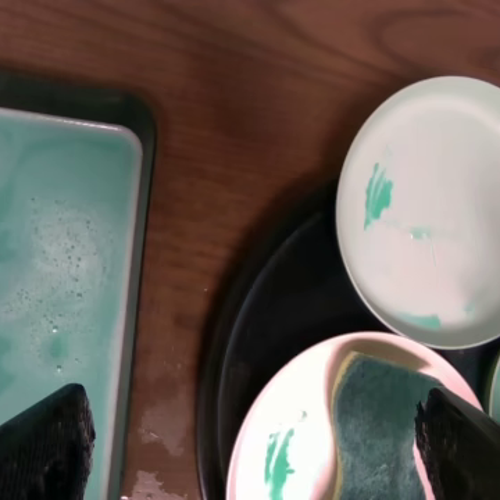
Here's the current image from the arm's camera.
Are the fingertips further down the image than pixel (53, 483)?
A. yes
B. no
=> B
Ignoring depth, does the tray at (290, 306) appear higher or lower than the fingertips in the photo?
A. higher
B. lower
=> A
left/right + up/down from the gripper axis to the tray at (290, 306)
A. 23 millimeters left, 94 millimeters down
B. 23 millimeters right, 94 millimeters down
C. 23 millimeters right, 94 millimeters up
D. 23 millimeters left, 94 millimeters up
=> B
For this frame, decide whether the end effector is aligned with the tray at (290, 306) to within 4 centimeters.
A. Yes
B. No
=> B
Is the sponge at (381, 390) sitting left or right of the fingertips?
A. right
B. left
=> A
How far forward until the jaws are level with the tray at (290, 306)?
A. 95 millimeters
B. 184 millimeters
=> B
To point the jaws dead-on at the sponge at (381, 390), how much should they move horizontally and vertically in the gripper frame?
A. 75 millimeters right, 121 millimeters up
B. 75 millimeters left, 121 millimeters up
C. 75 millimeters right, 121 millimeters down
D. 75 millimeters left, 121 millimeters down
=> C
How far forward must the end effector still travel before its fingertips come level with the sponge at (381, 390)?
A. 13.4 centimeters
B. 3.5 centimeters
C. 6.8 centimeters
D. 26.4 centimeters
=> A
